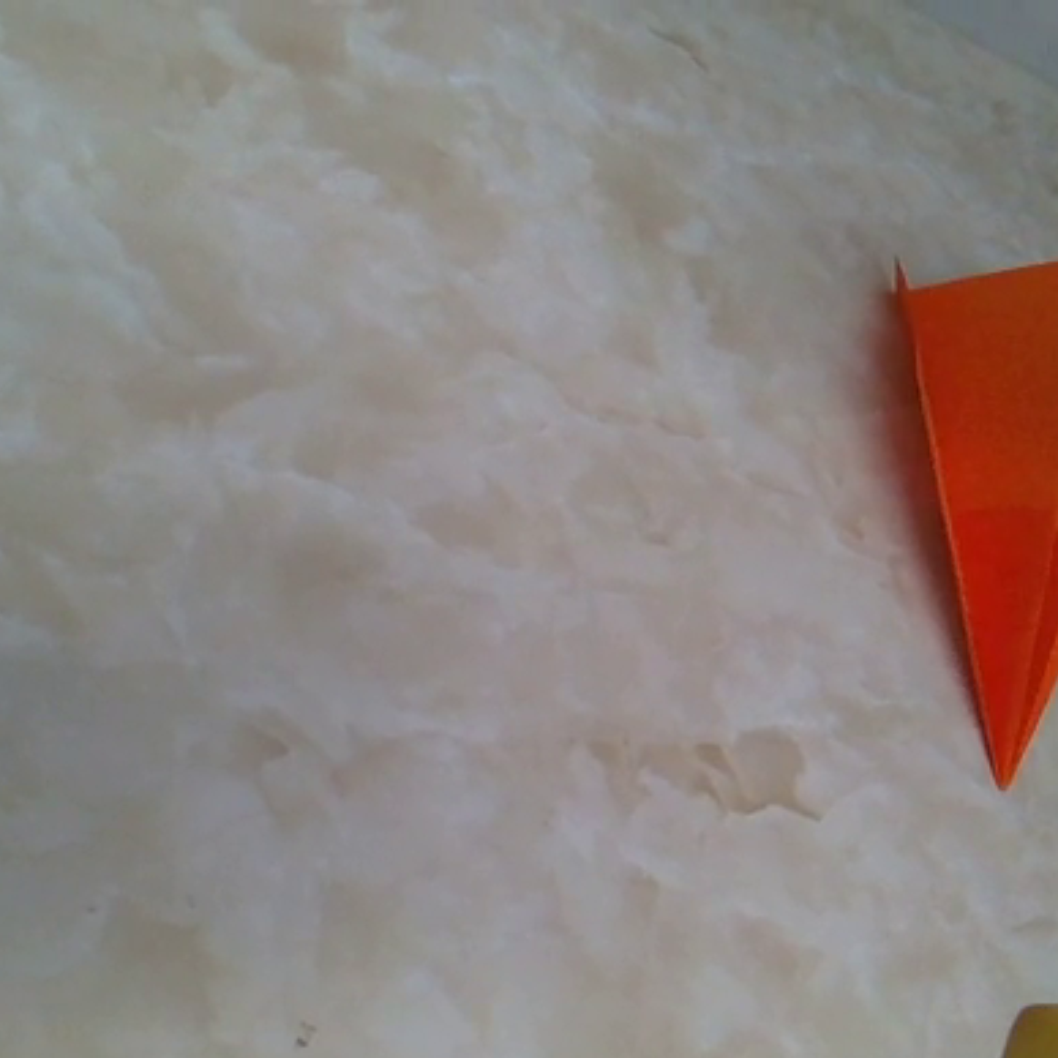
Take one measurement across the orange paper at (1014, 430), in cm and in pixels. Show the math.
True span ≈ 16.6 cm
Opposite edges: (1001, 273), (1040, 718)
Span in pixels = √((1040 − 1001)² + (718 − 273)²) = 447 px
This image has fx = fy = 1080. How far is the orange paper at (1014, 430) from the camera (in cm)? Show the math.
Depth = focal length × true span ÷ span in pixels = 1080 × 16.6 ÷ 447 = 40.1 cm
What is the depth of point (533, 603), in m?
0.305
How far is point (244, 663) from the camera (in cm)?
26.2
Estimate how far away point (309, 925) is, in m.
0.246
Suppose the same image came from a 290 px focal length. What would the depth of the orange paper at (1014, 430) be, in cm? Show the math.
Depth = focal length × true span ÷ span in pixels = 290 × 16.6 ÷ 447 = 10.8 cm
